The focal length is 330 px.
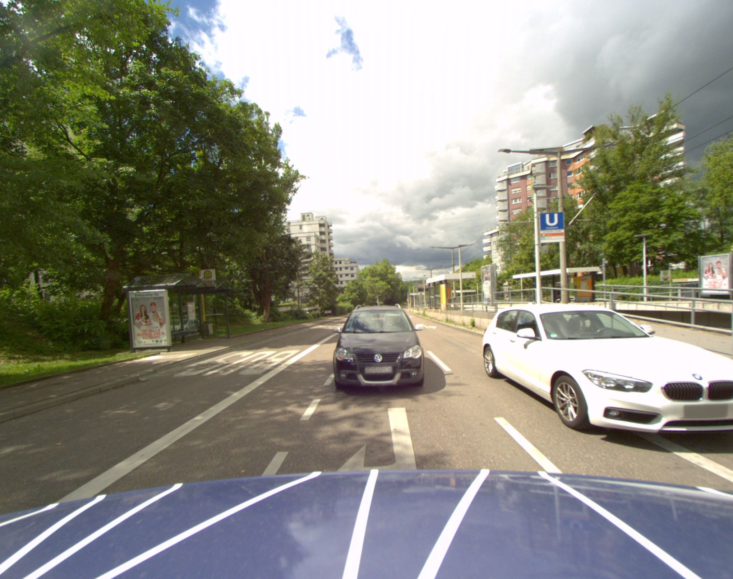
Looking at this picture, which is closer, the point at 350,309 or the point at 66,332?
the point at 66,332

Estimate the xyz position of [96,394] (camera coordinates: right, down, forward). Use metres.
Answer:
(-5.32, 2.09, 6.52)

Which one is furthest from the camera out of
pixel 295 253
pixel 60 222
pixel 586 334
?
pixel 295 253

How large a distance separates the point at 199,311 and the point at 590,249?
50021 millimetres

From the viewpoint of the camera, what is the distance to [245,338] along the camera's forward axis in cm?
1634

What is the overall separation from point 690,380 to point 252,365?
30.3ft

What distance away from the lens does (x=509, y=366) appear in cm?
525

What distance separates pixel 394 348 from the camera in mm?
5723

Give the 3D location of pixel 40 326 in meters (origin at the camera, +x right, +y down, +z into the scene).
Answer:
(-13.14, 1.53, 13.51)

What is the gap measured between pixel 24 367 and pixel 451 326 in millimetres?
18796

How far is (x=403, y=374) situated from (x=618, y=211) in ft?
161

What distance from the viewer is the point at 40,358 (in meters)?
11.8

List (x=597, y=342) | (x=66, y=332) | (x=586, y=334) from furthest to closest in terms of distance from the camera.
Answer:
(x=66, y=332)
(x=586, y=334)
(x=597, y=342)

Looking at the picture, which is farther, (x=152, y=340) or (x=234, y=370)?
(x=152, y=340)

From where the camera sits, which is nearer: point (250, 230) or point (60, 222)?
point (60, 222)

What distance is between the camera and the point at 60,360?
464 inches

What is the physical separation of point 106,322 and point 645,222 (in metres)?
51.7

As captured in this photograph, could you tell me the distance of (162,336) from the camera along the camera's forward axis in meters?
11.6

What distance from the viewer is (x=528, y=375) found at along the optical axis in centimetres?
450

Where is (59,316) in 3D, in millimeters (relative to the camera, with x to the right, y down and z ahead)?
(-12612, 1177, 13810)

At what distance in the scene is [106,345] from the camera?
543 inches

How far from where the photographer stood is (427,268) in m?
77.6

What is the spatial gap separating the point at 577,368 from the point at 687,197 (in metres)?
50.5
